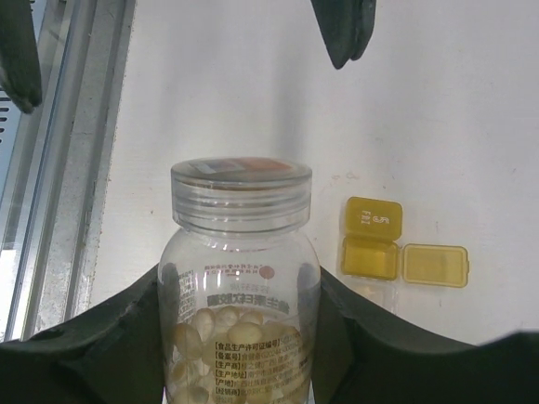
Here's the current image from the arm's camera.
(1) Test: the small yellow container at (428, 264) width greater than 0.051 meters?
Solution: no
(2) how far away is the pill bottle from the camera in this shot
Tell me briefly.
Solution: Depth: 0.093 meters.
